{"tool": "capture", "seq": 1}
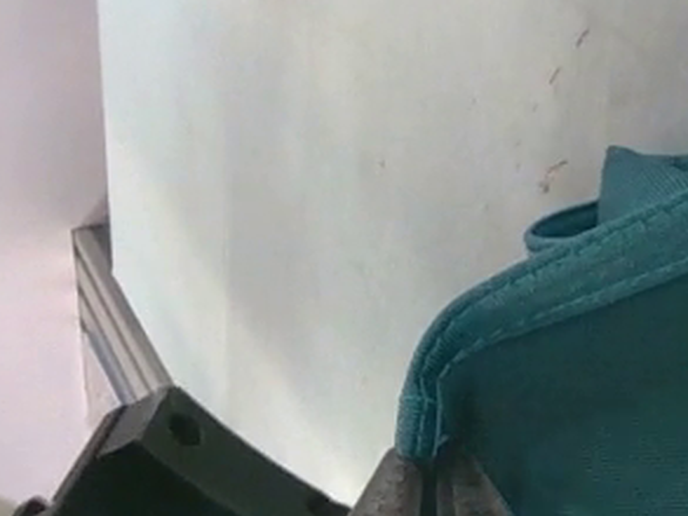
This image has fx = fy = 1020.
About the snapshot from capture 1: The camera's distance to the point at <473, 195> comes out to 23.9 cm.
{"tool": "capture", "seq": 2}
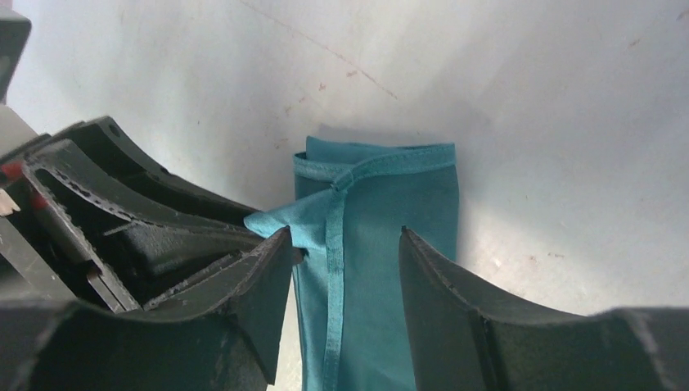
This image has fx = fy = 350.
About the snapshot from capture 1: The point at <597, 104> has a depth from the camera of 19.3 cm.
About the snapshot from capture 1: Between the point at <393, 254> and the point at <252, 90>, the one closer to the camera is the point at <393, 254>.
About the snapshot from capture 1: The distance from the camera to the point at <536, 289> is 13.8 cm.
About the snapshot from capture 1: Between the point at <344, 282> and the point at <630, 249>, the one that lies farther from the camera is the point at <344, 282>.
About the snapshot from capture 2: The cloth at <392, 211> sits 17.4 cm from the camera.
